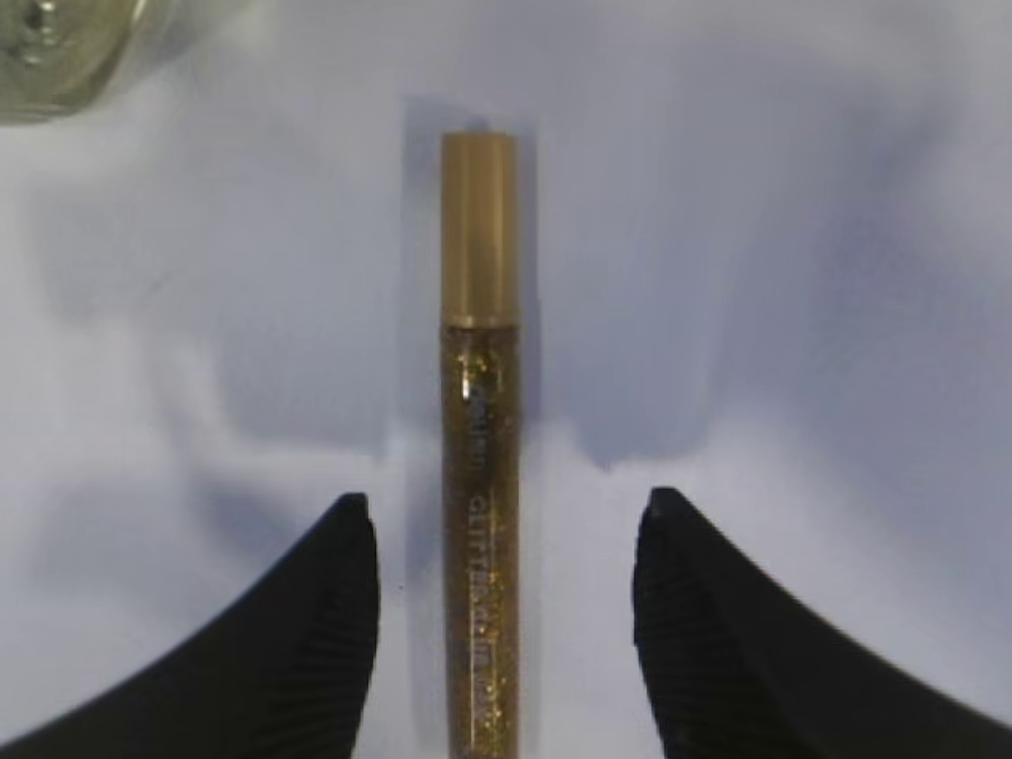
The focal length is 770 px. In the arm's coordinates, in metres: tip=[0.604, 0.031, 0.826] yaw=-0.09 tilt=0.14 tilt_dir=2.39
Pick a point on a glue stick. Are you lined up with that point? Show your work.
Glue stick: at (478, 443)
Going straight down, the gripper lands at: (510, 462)
Offset right in the picture ≈ -0.005 m
Offset up in the picture ≈ 0.004 m
Picture right, in the arm's axes = (cos(yaw), sin(yaw)) = (cos(-0.09), sin(-0.09)) = (0.996, -0.090)
Picture up, in the arm's axes = (-sin(yaw), cos(yaw)) = (0.090, 0.996)
Move = offset right × picture right + offset up × picture up = -0.005 × (0.996, -0.090) + 0.004 × (0.090, 0.996) = (-0.005, 0.004) m
Goal = tip + move = (0.604, 0.031) + (-0.005, 0.004) = (0.599, 0.035) m
Distance to move = √((-0.005)² + 0.004²) = 0.006 m
Lined up (within 0.02 m)? 0.006 < 0.02, so yes
